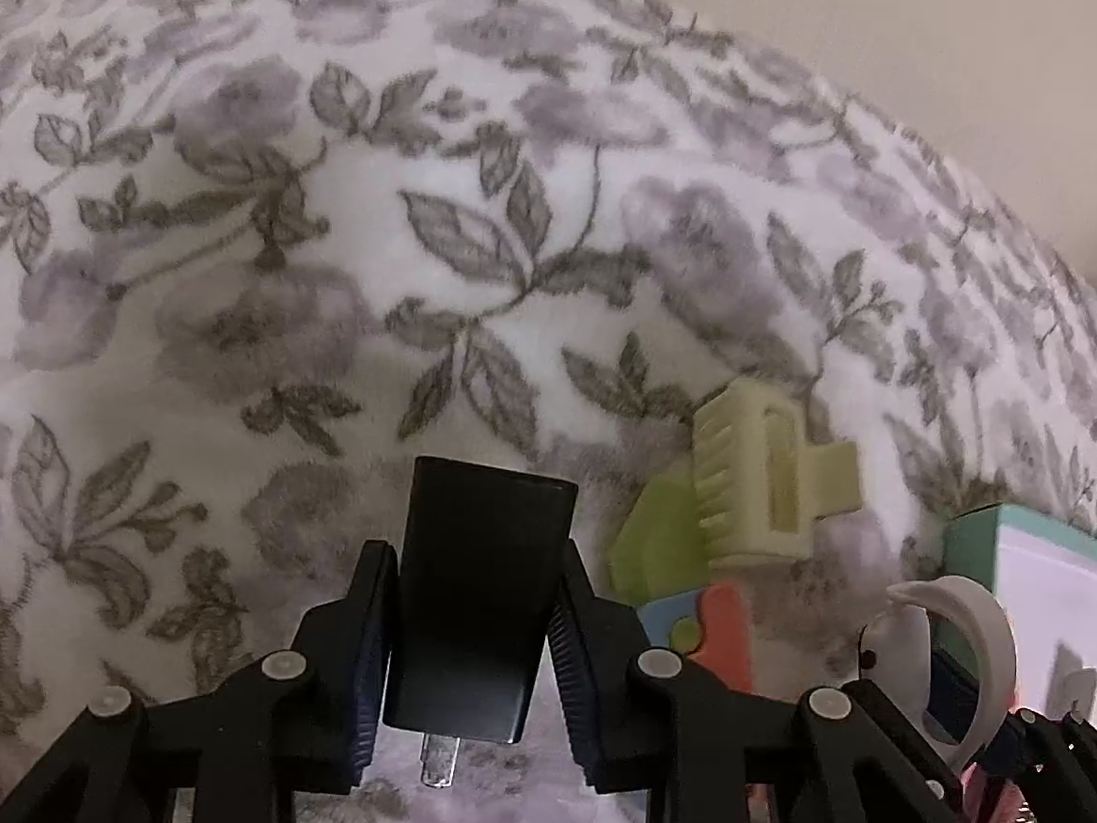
I need the width of the black plug-in charger block. (Unit: centimetres)
2.8 cm
I'd like the distance from the camera to the black plug-in charger block. (Unit: centimetres)
10.2 cm
please estimate depth for the floral blanket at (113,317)
(Unit: centimetres)
17.7 cm
